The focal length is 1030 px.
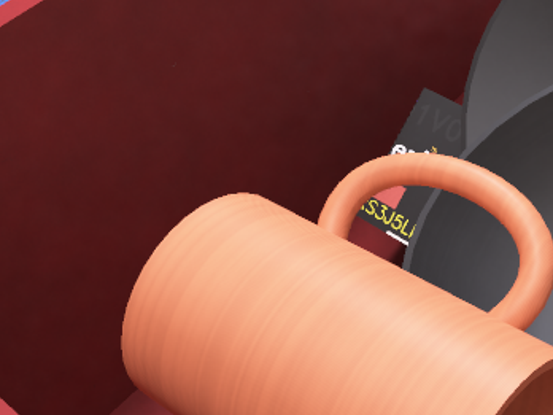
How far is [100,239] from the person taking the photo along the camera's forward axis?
43.7cm

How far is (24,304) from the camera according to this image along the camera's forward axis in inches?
16.59

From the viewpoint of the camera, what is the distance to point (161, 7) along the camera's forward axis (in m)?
0.399

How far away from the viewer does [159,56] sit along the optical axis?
0.411 metres

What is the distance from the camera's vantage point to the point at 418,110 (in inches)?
19.20

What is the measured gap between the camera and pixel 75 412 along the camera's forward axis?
0.479 m
